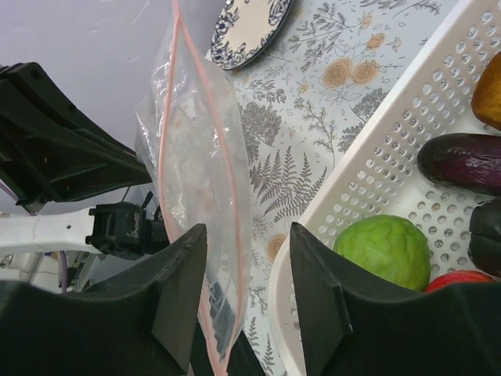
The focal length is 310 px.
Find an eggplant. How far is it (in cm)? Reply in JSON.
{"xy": [462, 163], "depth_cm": 22.1}
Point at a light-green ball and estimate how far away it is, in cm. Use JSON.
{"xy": [389, 249], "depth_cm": 22.2}
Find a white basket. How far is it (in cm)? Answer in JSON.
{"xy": [391, 157], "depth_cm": 26.0}
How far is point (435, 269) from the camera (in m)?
0.258
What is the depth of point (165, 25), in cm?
64.0
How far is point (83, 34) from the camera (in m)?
0.585
